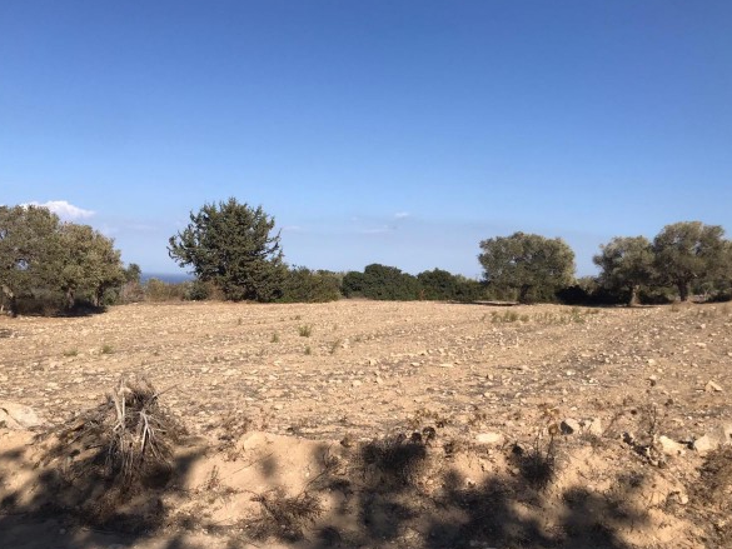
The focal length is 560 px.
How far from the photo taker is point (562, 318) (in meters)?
18.8

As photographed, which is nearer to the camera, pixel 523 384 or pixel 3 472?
pixel 3 472

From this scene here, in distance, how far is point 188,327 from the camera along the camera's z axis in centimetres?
1733

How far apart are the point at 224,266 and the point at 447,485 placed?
93.9 ft

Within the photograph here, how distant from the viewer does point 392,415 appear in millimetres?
6357

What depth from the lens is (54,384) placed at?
801 cm

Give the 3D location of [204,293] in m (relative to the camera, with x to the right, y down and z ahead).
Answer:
(-9.26, 1.09, 31.92)

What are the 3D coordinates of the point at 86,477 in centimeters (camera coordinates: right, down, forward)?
(-243, 177, 481)

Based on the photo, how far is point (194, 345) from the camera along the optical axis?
1271 cm

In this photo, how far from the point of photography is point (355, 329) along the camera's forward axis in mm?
16423

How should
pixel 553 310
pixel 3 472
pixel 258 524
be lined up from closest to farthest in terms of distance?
1. pixel 258 524
2. pixel 3 472
3. pixel 553 310

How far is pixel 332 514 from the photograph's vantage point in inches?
171

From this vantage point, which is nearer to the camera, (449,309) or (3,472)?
(3,472)

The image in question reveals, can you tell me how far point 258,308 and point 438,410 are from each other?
2189 cm

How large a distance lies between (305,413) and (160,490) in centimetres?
204

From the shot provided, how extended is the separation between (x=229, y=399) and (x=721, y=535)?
529cm

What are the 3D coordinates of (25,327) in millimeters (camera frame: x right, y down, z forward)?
(-10597, 1644, 17279)

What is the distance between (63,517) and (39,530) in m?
0.21

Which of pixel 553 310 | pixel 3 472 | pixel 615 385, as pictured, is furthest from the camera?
pixel 553 310

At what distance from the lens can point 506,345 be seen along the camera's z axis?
12.4 meters

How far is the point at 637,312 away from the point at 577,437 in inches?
838

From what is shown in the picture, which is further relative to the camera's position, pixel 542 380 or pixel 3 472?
pixel 542 380

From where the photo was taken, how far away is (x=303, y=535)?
409 centimetres
